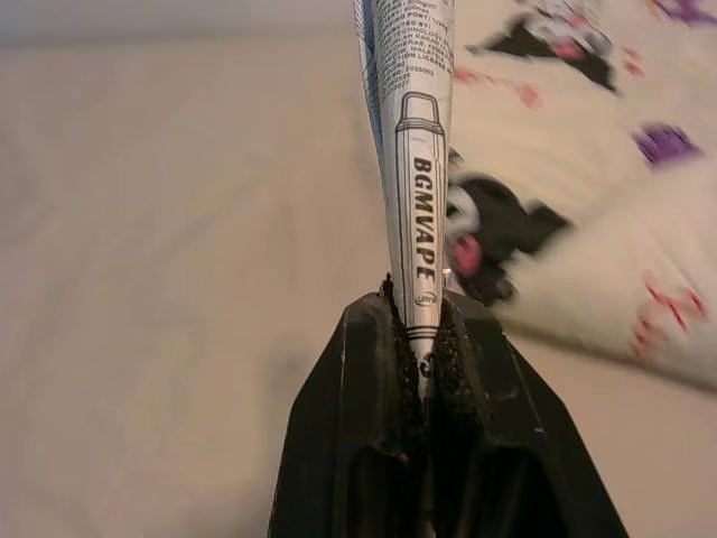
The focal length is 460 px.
What's the camera's distance to the point at (612, 325)?
A) 38.2 centimetres B) 24.9 centimetres
A
Compared to the point at (688, 345), how much farther from the lens is the point at (574, 98)?
A) 23.8 centimetres B) 187.8 centimetres C) 94.4 centimetres D) 47.4 centimetres
A
Compute the depth of the point at (122, 76) in camera coordinates.
A) 132.2 centimetres B) 79.8 centimetres
B
i need the depth for the point at (92, 390)
A) 73.8 centimetres B) 129.5 centimetres C) 42.1 centimetres
C
